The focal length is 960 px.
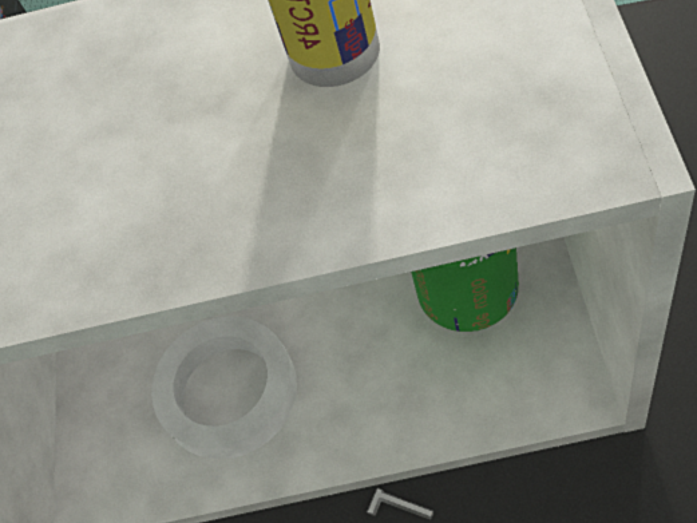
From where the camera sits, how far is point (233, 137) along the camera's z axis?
0.521 metres

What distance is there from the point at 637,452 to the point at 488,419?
11.0 cm

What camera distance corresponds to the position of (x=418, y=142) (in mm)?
496

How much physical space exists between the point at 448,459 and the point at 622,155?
0.319 m

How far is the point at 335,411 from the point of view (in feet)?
2.457

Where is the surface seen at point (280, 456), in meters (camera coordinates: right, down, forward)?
(-0.052, 0.149, 0.738)

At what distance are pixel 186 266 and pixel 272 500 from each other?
299 mm

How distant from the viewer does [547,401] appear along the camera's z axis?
0.721 metres

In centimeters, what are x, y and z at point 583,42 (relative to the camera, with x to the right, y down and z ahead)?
(12.5, -11.7, 51.0)

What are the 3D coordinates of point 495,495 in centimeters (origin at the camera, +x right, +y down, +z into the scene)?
(10.8, 17.2, 70.8)

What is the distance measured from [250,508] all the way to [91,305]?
0.998ft

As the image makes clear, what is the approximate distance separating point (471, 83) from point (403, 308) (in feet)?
1.001

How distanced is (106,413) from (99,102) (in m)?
0.320

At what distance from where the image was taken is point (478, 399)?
0.732 meters

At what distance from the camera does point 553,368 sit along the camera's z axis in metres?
0.734

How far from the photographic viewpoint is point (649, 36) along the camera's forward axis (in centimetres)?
90.1

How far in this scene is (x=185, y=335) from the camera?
2.561ft

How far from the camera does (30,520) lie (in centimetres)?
70.7
